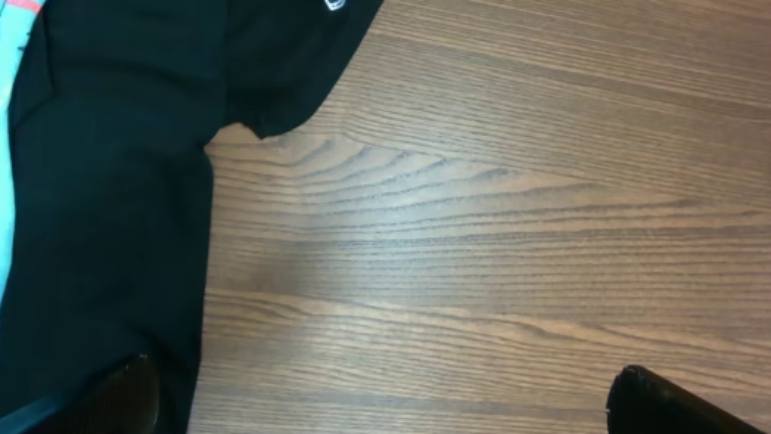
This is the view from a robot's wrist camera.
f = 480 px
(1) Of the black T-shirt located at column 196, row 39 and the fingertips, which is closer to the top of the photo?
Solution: The black T-shirt located at column 196, row 39.
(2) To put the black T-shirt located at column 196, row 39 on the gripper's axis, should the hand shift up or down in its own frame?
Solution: Up.
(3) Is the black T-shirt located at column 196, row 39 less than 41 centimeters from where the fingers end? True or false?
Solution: True.
